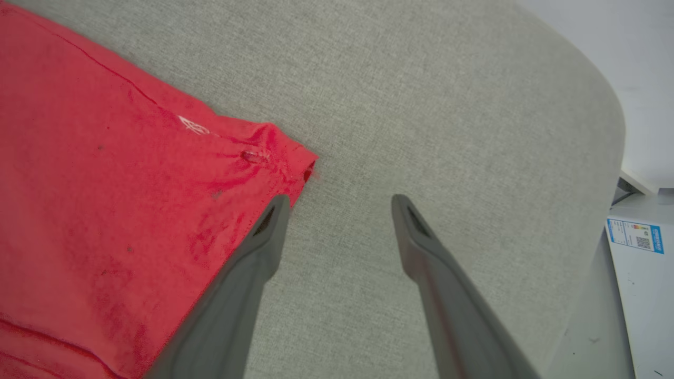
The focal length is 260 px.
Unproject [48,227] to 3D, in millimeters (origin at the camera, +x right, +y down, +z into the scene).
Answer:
(-166, 24, 140)

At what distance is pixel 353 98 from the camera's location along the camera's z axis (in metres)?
0.176

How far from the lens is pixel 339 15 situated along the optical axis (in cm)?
17.6

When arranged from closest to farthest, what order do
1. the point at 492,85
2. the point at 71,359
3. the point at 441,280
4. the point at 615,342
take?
the point at 441,280 < the point at 71,359 < the point at 492,85 < the point at 615,342

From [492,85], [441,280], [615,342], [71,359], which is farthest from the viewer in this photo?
[615,342]

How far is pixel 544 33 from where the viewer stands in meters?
0.225

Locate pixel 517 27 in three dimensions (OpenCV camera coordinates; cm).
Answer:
(15.8, -13.8, 21.5)

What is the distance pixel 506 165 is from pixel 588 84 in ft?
0.449

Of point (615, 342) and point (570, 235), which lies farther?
point (615, 342)

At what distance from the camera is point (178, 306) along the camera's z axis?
0.156m

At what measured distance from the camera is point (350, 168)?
0.175 m

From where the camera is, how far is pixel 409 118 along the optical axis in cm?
18.5

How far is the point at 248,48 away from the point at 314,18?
0.049 metres

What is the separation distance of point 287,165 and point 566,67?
0.270 metres

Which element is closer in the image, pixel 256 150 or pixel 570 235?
pixel 256 150

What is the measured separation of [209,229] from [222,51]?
11.1 centimetres

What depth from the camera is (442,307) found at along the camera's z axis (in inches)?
2.59

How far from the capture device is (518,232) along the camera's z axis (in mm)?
207

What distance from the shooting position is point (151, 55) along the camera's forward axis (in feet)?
0.495

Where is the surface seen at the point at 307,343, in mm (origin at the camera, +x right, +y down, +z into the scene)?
(-19, 109, 175)

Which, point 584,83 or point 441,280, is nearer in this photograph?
point 441,280

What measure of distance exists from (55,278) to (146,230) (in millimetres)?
59

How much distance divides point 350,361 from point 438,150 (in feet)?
0.545
